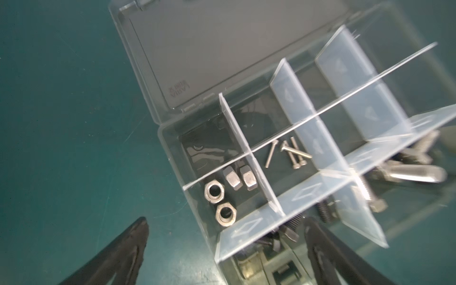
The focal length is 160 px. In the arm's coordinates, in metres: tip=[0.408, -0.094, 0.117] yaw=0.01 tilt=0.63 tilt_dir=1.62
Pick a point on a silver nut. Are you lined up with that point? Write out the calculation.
Silver nut: at (214, 189)
Spot straight below the gripper: (226, 197)
Offset right in the picture ≈ -0.014 m
Offset up in the picture ≈ 0.008 m
Picture right, in the arm's axes = (cos(yaw), sin(yaw)) = (cos(0.01), sin(0.01)) = (1.000, 0.010)
Picture up, in the arm's axes = (-sin(yaw), cos(yaw)) = (-0.010, 1.000)
Move = offset right × picture right + offset up × picture up = -0.014 × (1.000, 0.010) + 0.008 × (-0.010, 1.000) = (-0.014, 0.008) m
Goal = tip + move = (0.408, -0.094) + (-0.014, 0.008) = (0.394, -0.086) m
Distance to move = √((-0.014)² + 0.008²) = 0.016 m
Lined up (within 0.02 m)? 0.016 < 0.02, so yes
